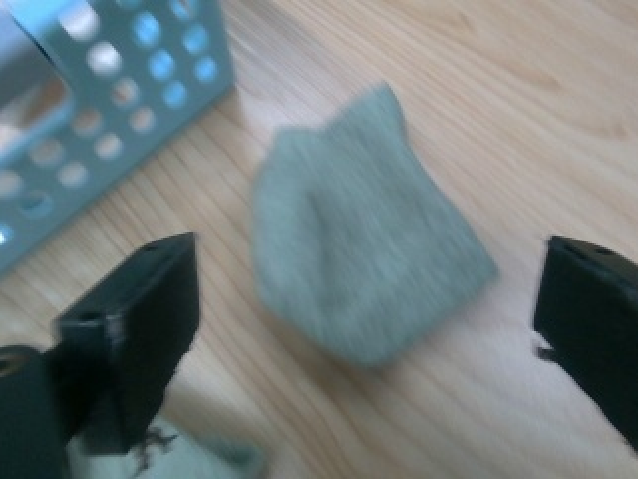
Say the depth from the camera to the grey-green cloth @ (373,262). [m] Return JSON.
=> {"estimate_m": 0.148}
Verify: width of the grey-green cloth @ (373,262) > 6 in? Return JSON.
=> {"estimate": false}
